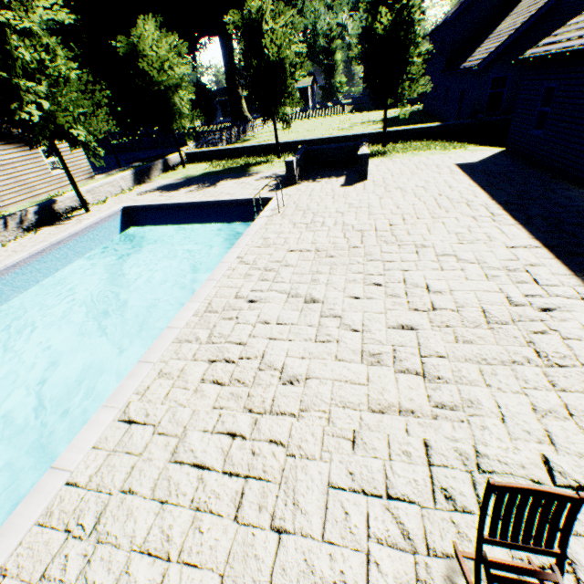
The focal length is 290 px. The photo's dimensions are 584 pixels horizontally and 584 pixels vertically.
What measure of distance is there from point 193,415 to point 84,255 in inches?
440

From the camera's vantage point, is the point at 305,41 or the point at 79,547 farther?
the point at 305,41

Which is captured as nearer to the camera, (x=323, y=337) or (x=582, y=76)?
(x=323, y=337)

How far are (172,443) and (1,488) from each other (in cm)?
423

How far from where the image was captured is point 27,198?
1731cm

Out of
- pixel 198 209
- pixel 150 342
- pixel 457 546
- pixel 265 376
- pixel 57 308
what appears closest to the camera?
pixel 457 546

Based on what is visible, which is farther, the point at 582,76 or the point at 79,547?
the point at 582,76

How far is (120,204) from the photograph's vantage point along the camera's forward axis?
13.8m

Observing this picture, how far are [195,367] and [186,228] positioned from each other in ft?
34.7

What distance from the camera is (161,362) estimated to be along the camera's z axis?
15.7 feet

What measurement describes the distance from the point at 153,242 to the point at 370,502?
1471 centimetres

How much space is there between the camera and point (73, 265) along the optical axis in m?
11.5

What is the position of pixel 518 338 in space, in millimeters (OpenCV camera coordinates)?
(3325, 689, 4281)

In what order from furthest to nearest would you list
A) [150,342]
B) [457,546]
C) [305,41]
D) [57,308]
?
[305,41]
[57,308]
[150,342]
[457,546]

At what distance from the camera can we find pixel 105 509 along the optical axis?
307cm

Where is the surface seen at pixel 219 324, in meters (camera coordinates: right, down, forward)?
(-1.35, 0.60, 5.43)

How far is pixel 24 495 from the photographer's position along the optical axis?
4973mm

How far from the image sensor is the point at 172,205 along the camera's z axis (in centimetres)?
1316

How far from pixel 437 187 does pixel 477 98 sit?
13.2 meters

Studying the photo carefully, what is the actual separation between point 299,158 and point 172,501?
13.9 metres

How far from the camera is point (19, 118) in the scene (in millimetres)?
10594

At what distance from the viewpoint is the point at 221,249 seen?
13969 millimetres

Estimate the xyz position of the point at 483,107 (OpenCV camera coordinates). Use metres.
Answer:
(12.11, -11.71, 18.50)
